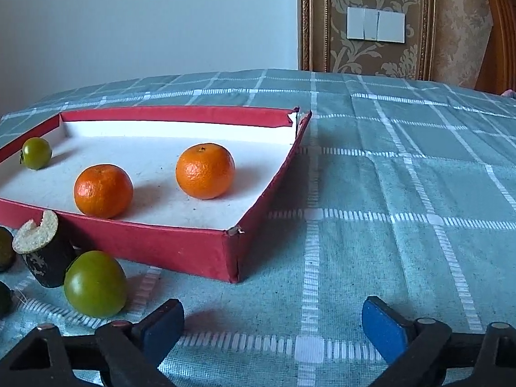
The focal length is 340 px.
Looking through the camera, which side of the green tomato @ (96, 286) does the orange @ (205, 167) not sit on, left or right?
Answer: Left.
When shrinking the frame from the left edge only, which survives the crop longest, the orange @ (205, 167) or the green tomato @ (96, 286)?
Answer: The orange.
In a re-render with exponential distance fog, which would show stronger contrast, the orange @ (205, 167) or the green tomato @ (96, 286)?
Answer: The green tomato.
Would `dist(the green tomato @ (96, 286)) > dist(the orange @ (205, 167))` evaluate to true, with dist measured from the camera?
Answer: No.
